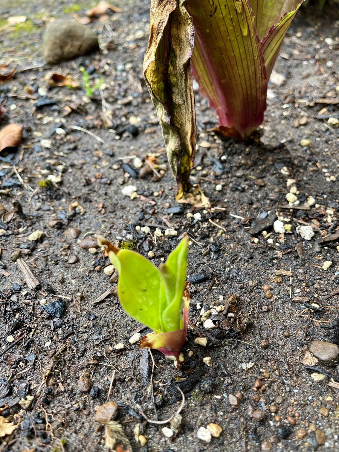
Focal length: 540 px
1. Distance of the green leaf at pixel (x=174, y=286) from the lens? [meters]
Approximately 0.292 meters.
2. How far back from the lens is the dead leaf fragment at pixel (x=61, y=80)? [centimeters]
That's 55.5 centimeters.
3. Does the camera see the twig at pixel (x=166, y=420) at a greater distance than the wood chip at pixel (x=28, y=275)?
No.
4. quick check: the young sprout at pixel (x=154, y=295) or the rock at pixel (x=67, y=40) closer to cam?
The young sprout is closer to the camera.
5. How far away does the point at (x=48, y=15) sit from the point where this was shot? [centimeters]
67.4 centimeters.
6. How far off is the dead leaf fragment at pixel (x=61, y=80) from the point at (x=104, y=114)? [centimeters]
Straight line: 7.2 centimeters.
